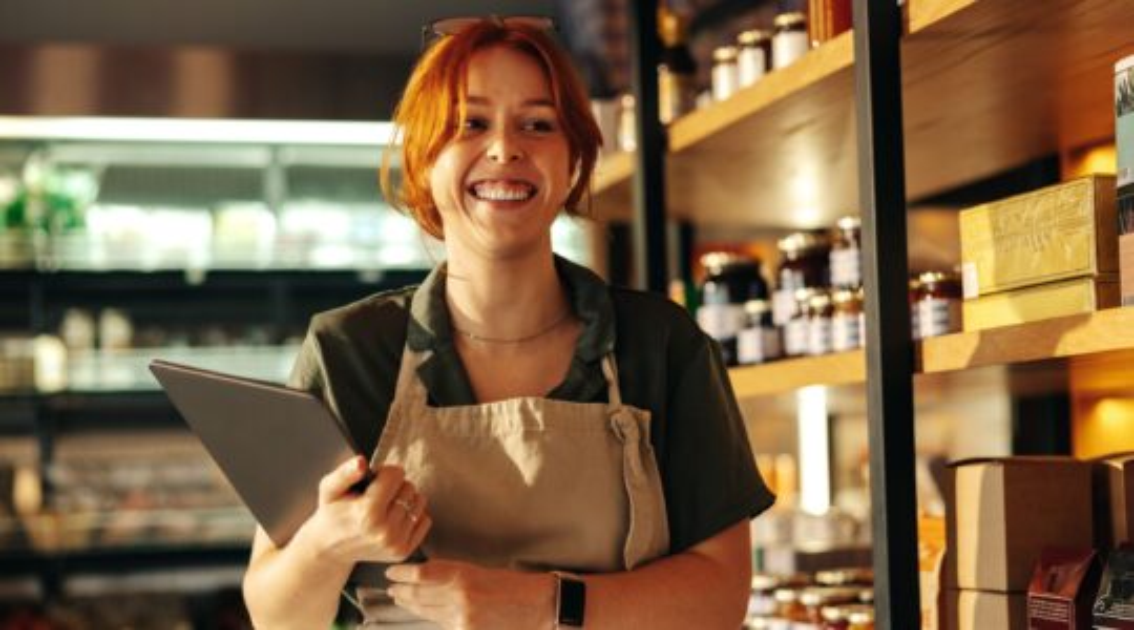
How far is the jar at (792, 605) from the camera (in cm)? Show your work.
Opposite edges: (790, 588), (790, 621)
True span ≈ 4.9 cm
Apparent span = 621 − 588 = 33 px
Focal length ≈ 1730 px
Distance from the camera = focal length × true span / apparent span = 1730 × 4.9 / 33 = 256.9 cm
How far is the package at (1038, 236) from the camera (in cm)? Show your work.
Opposite edges: (959, 247), (1117, 221)
True span ≈ 17.0 cm
Apparent span = √((1117 − 959)² + (247 − 221)²) = 160 px
Distance from the camera = focal length × true span / apparent span = 1730 × 17.0 / 160 = 183.8 cm
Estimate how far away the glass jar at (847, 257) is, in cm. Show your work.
Opposite edges: (844, 216), (846, 288)
True span ≈ 10.0 cm
Apparent span = √((846 − 844)² + (288 − 216)²) = 72 px
Distance from the camera = focal length × true span / apparent span = 1730 × 10.0 / 72 = 240.3 cm
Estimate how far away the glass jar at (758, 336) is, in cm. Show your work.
Opposite edges: (757, 299), (757, 363)
True span ≈ 10.0 cm
Apparent span = 363 − 299 = 64 px
Distance from the camera = focal length × true span / apparent span = 1730 × 10.0 / 64 = 270.3 cm
